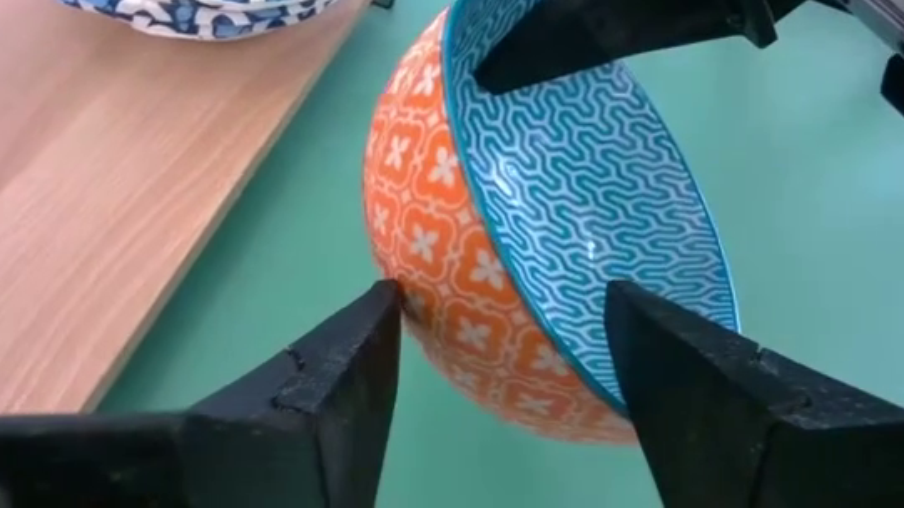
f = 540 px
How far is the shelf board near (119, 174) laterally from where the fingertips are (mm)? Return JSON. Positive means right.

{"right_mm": -178}

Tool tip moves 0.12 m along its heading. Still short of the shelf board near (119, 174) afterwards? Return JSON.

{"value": true}

